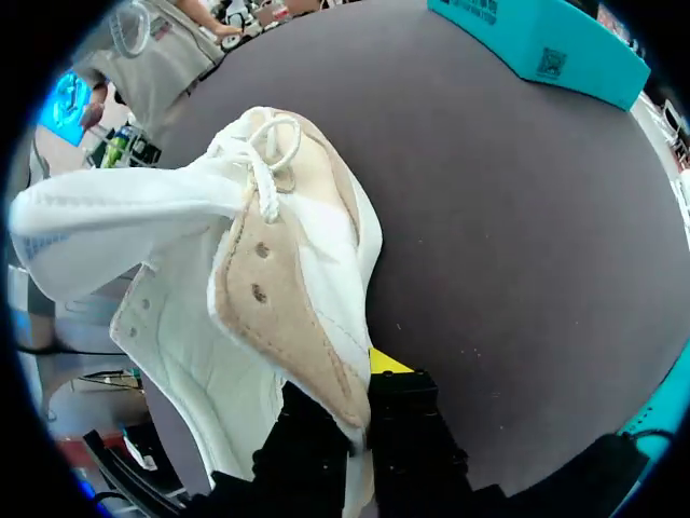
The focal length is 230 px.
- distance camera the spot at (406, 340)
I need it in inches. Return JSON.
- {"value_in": 5.4}
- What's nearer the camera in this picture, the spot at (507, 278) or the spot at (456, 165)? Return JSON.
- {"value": "spot at (507, 278)"}
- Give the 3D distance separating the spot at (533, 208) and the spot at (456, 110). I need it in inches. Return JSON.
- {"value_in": 4.4}
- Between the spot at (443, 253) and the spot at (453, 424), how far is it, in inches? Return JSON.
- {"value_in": 4.7}
